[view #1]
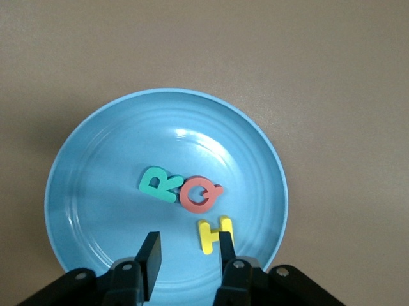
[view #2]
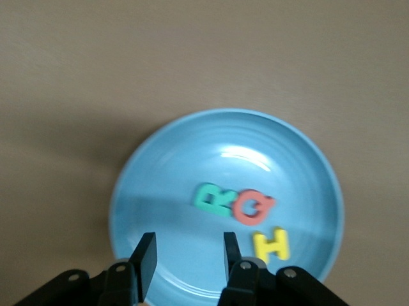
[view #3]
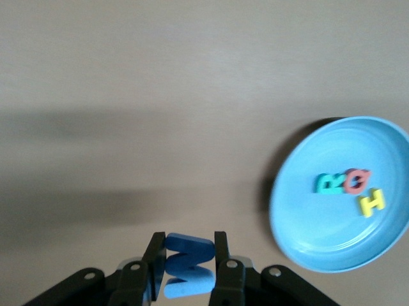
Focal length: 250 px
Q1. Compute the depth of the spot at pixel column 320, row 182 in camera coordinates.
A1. 29.1cm

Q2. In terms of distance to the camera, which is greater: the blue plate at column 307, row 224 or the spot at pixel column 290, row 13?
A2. The blue plate at column 307, row 224

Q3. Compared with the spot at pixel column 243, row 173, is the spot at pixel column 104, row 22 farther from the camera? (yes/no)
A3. No

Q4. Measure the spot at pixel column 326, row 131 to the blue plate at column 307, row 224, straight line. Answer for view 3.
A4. 11.8cm

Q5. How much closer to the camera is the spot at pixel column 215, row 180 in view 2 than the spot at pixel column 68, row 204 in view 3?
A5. 3.9cm

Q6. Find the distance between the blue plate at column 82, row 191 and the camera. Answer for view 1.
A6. 20.6cm

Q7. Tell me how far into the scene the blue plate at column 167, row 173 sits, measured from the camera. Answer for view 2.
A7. 21.7cm

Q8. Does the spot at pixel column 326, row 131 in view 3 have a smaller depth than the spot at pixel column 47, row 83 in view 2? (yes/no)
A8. No

